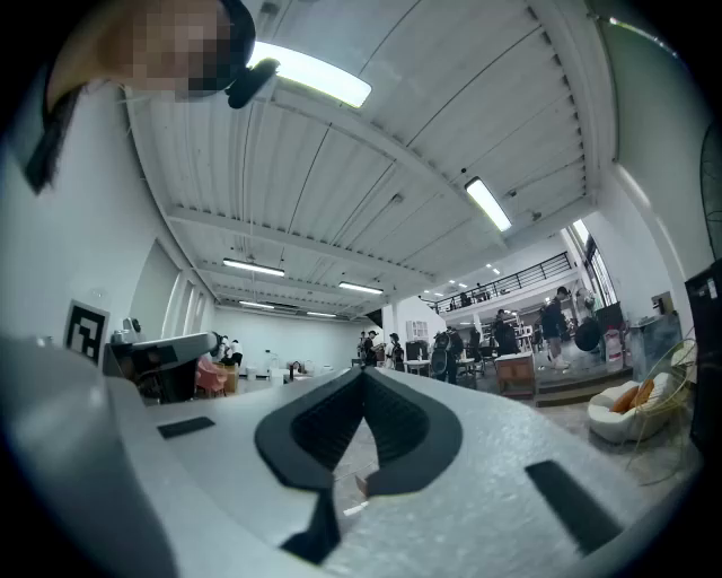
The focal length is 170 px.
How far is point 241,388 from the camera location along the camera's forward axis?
3.50 metres

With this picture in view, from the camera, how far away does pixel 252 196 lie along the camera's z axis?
1.85 metres

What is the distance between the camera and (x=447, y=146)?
133.9cm

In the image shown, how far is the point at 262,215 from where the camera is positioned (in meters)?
2.18

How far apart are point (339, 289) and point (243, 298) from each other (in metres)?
3.33

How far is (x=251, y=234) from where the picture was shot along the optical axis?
2.25 meters

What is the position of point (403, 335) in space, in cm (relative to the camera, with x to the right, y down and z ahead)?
(138.3, 182.2, 548.0)

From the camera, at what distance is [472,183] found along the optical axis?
54.77 inches

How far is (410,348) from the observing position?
183.92 inches

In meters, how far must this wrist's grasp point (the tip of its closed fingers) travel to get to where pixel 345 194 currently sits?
2.21

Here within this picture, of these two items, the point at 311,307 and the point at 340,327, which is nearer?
the point at 311,307

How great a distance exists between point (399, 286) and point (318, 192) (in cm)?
362.0

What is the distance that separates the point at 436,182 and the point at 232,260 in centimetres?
346.4

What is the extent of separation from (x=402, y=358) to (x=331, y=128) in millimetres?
4553

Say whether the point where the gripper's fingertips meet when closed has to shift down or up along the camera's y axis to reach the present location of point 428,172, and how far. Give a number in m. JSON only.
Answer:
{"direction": "up", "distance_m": 1.174}

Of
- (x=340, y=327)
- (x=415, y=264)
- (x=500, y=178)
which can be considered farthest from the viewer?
(x=340, y=327)

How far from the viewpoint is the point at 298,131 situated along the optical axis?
3.976ft

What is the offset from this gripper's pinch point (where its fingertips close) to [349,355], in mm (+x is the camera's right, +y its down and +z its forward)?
(-547, 2980, 6558)

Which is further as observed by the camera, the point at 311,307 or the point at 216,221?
the point at 311,307

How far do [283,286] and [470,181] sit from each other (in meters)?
4.43

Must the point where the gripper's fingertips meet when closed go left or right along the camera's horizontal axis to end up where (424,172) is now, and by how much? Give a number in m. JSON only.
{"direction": "right", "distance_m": 0.640}

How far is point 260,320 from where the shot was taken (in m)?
5.45

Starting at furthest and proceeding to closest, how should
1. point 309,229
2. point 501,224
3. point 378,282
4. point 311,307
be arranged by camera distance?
point 311,307, point 378,282, point 309,229, point 501,224

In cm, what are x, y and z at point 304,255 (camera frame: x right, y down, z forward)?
(-117.3, -53.1, 325.8)

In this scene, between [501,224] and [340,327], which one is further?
[340,327]

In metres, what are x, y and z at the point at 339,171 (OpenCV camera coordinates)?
(-0.260, -1.232, 1.665)

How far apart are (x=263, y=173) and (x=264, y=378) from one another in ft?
21.97
